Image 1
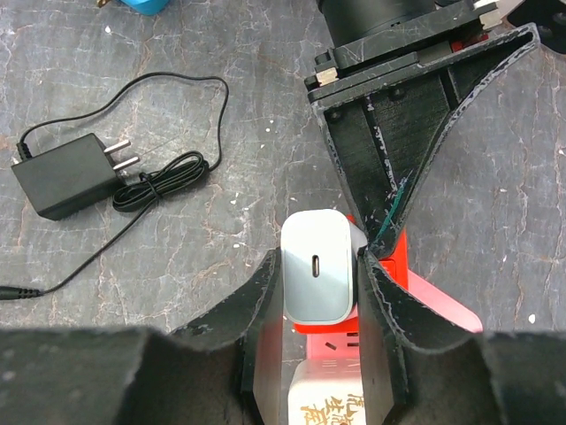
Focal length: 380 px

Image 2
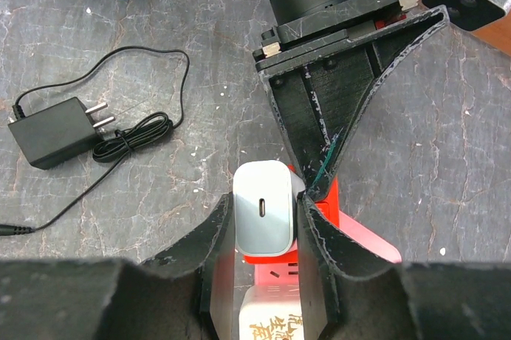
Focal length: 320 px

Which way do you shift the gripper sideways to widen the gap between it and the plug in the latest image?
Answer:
right
